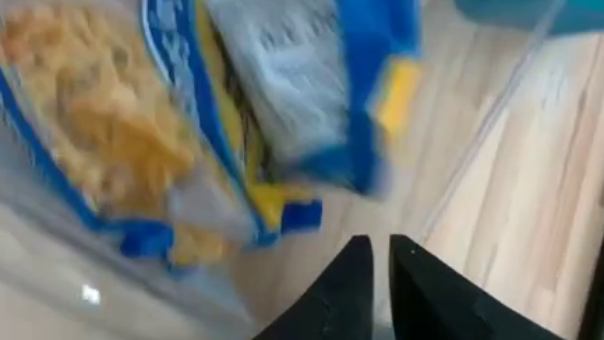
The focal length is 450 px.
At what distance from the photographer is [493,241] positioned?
0.989 ft

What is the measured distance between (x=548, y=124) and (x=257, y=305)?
0.245 metres

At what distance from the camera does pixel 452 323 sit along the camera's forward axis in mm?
62

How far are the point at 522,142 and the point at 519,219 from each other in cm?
5.5

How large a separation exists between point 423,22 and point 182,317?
21.6 centimetres

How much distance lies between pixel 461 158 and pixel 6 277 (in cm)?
25.0

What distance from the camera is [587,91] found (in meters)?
0.335

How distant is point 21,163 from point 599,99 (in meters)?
0.386

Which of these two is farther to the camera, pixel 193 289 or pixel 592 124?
pixel 592 124

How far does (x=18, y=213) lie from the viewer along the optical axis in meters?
0.197

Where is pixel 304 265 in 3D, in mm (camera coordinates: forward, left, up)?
(247, -2, -52)

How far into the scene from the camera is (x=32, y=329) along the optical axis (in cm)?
19.9

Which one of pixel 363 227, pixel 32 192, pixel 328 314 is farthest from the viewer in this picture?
pixel 363 227

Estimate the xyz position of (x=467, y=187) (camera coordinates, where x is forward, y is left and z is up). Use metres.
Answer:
(0.291, -0.111, -0.012)

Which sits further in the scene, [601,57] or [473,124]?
[601,57]

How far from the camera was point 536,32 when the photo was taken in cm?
29.0

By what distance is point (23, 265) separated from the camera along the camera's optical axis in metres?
0.198

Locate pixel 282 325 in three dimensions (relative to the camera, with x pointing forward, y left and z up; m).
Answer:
(0.063, 0.003, -0.022)

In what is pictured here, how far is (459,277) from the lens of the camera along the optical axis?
0.254 ft

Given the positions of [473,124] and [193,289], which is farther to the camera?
[473,124]

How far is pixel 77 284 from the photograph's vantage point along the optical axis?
20.5 cm

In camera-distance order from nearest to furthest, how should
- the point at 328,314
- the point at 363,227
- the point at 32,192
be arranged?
the point at 328,314 < the point at 32,192 < the point at 363,227

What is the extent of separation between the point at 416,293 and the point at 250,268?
0.552ft
